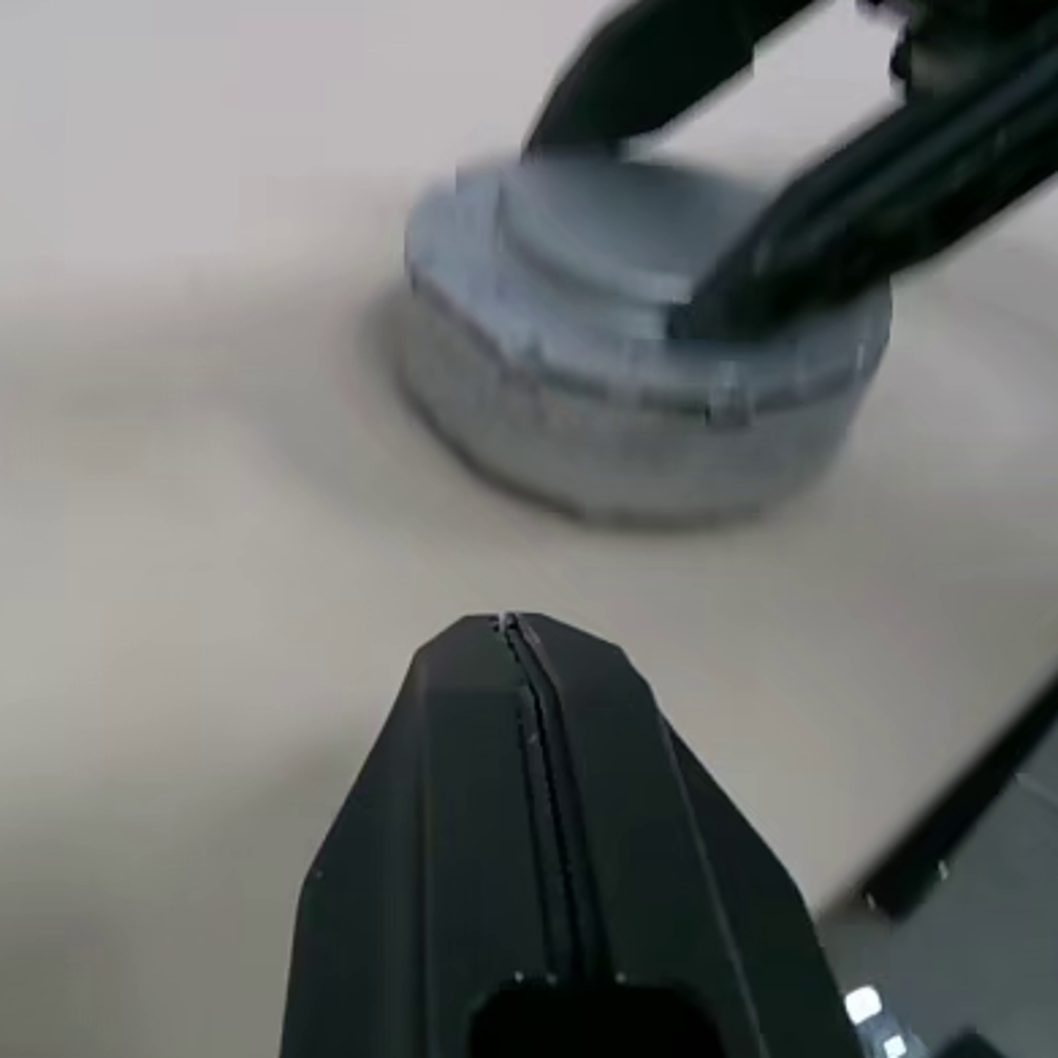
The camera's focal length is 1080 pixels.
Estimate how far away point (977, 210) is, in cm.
15.7
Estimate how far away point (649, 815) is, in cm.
6.4
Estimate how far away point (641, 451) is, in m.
0.170
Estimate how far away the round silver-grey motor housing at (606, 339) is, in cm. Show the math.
Actual span ≈ 7.8 cm
Opposite edges: (412, 313), (872, 375)
Span in the image = √((872 - 412)² + (375 - 313)²) = 464 px
Distance = focal length · actual span / span in the image = 1080 · 7.8 / 464 = 18.2 cm
